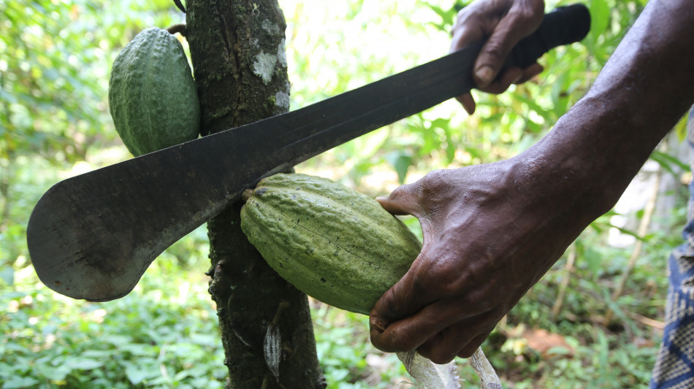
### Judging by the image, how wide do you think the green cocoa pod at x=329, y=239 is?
0.091 m

